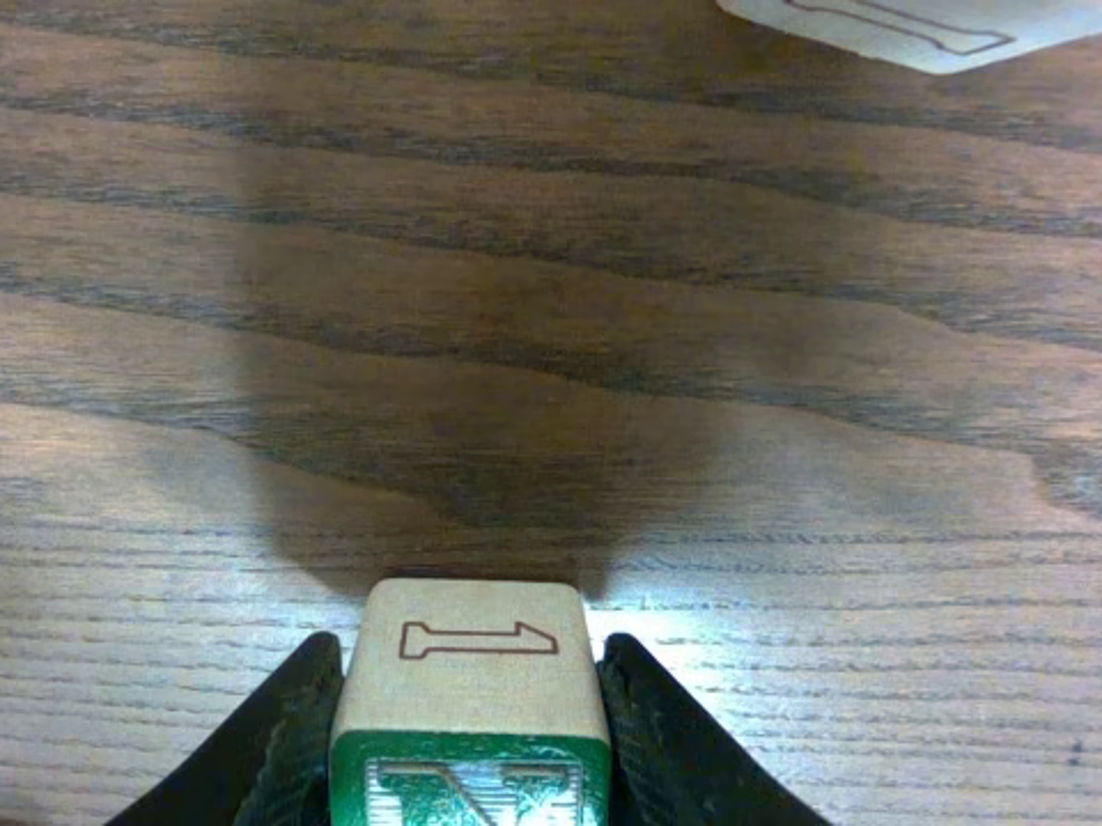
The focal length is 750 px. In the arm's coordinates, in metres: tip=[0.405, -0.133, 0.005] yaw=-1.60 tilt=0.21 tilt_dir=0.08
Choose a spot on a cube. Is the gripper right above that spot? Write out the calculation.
Cube: at (469, 742)
Spot straight below the gripper: (454, 677)
Error right in the image ≈ 0.003 m
Error up in the image ≈ 0.005 m (measured in the arm's xy plane; from this camera angle, the point appears below the landing spot)
Image right, in the arm's axes = (cos(yaw), sin(yaw)) = (cos(-1.60), sin(-1.60)) = (-0.029, -1.000)
Image up, in the arm's axes = (-sin(yaw), cos(yaw)) = (1.000, -0.029)
Move = error right * image right + error up * image up = 0.003 * (-0.029, -1.000) + 0.005 * (1.000, -0.029) = (0.005, -0.003) m
New position = tip + move = (0.405, -0.133) + (0.005, -0.003) = (0.410, -0.136) m
Distance to move = sqrt(0.005^2 + (-0.003)^2) = 0.006 m
Lined up (within 0.02 m)? 0.006 < 0.02, so yes
